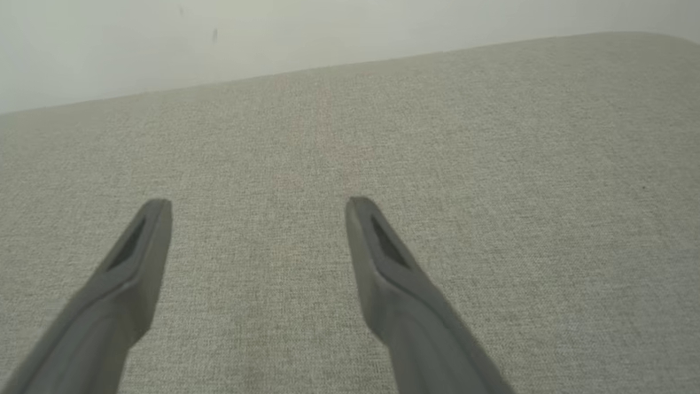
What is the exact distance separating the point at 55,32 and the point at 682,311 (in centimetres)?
66.6

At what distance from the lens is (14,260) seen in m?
0.230

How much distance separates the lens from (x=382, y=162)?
28.4cm

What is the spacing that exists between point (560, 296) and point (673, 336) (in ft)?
0.141

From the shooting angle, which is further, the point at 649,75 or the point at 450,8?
the point at 450,8

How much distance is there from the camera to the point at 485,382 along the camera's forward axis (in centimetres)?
6.6

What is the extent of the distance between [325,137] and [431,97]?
96 millimetres

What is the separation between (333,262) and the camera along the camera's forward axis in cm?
22.5

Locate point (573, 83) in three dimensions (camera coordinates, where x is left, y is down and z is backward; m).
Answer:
(-0.167, -0.086, -0.357)

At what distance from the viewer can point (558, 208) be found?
250 millimetres

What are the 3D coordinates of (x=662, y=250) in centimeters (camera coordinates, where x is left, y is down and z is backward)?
(-14.7, 2.5, -22.9)

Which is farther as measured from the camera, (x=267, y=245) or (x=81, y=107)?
(x=81, y=107)

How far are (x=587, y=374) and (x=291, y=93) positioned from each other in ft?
0.960

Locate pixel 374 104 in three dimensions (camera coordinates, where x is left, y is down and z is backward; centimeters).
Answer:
(-1.8, -7.3, -34.8)

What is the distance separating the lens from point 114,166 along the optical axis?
0.298m

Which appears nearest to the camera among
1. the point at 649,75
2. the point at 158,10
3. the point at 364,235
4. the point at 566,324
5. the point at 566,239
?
the point at 364,235

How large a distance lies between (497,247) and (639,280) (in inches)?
2.36

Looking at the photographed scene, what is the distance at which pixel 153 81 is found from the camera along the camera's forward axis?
1.872 ft

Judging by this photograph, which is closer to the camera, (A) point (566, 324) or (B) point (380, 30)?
(A) point (566, 324)

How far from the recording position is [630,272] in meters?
0.219

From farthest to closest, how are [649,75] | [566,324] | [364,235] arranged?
[649,75]
[566,324]
[364,235]

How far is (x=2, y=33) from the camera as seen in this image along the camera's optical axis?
0.503 m

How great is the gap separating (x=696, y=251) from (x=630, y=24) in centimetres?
46.8
